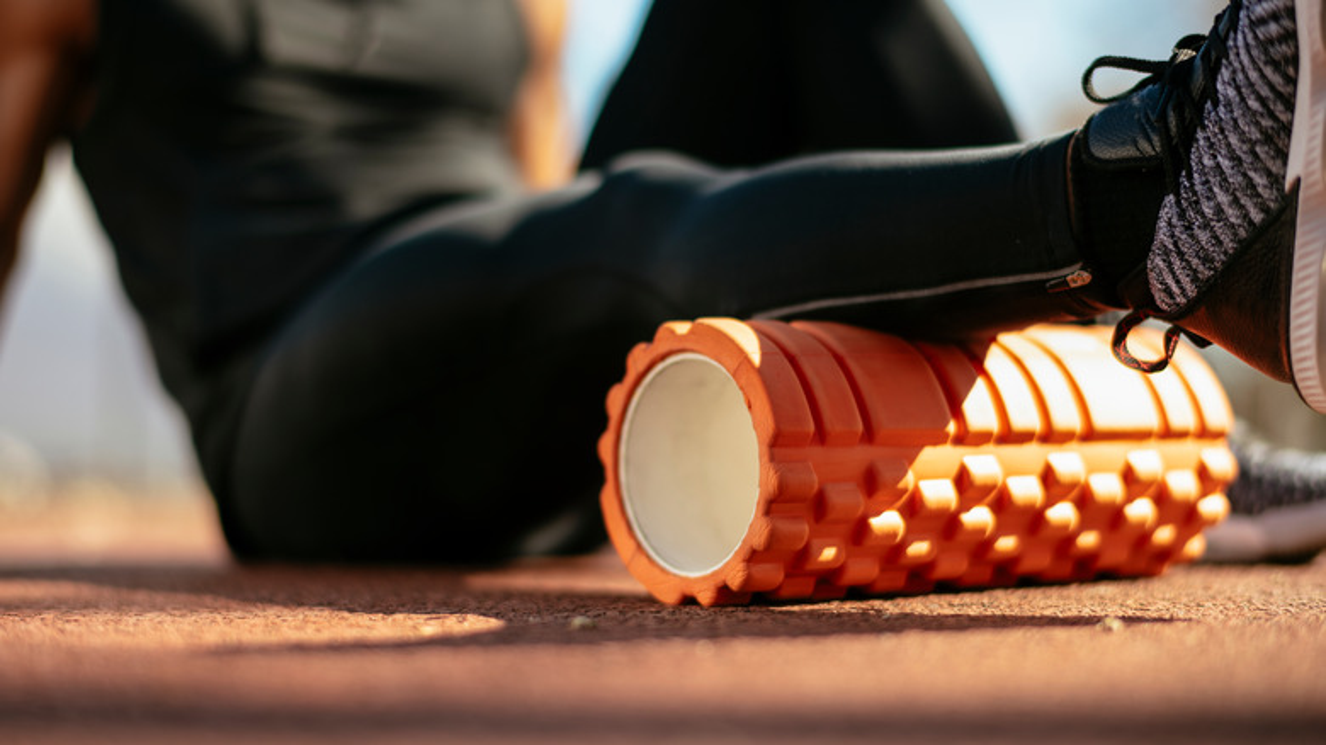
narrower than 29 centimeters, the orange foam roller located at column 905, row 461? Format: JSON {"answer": true}
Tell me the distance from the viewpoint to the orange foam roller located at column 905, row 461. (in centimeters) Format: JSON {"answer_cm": 83.5}
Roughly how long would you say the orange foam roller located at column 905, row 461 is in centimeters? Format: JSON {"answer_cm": 31.2}
